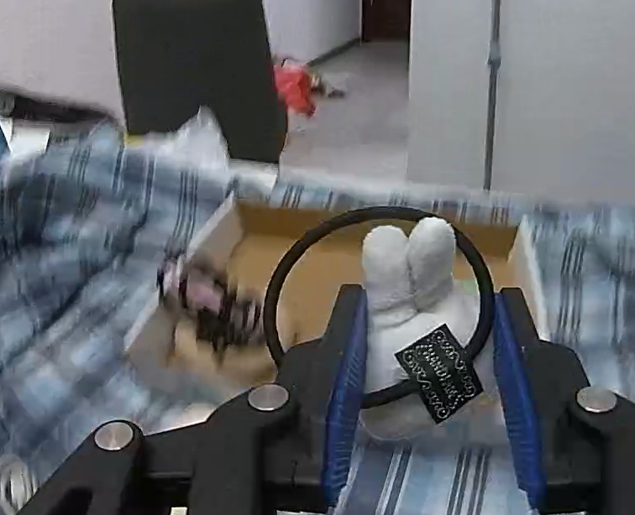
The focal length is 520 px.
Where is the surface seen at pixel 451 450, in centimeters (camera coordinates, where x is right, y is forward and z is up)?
(7.0, 27.1, -11.1)

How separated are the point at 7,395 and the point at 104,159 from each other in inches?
8.83

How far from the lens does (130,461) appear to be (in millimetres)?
70

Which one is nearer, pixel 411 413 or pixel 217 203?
pixel 411 413

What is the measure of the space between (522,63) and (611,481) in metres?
1.390

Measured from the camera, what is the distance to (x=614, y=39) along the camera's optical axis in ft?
3.532

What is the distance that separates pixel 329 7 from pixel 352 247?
139.02 inches

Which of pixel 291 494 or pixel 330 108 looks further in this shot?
pixel 330 108

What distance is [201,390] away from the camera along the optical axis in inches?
11.39

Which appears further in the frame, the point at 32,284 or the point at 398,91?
the point at 398,91

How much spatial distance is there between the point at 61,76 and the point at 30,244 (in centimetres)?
161.1

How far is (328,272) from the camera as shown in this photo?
0.405 m

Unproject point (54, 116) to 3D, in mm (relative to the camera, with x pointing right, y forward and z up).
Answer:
(-347, 586, 162)

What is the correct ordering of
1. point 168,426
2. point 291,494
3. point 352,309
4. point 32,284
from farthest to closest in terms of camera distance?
point 32,284
point 168,426
point 352,309
point 291,494

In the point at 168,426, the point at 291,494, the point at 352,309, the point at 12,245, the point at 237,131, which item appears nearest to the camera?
the point at 291,494

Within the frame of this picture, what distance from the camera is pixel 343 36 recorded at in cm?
377.7

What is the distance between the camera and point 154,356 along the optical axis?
0.321 meters

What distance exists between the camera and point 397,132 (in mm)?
2555

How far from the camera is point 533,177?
139.1 cm

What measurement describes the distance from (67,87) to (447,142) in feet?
4.684

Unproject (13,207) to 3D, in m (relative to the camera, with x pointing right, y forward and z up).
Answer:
(-0.267, 0.391, 0.030)

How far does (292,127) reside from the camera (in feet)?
8.709
